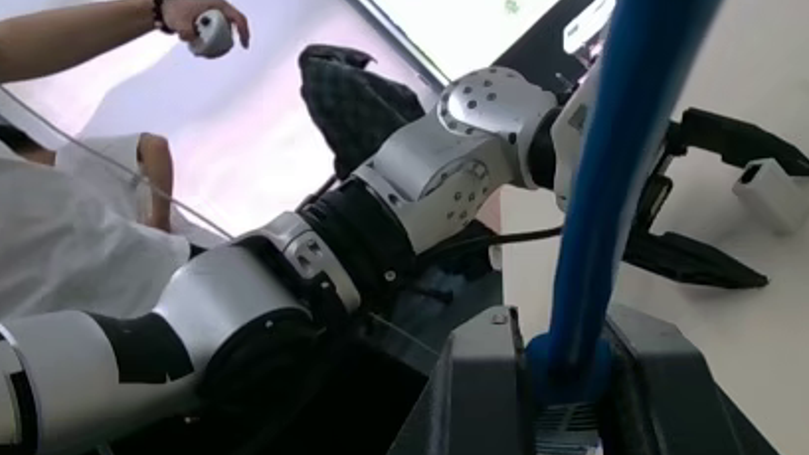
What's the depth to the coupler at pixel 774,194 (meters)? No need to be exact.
0.38 metres

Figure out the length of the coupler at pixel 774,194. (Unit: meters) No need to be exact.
0.04 metres

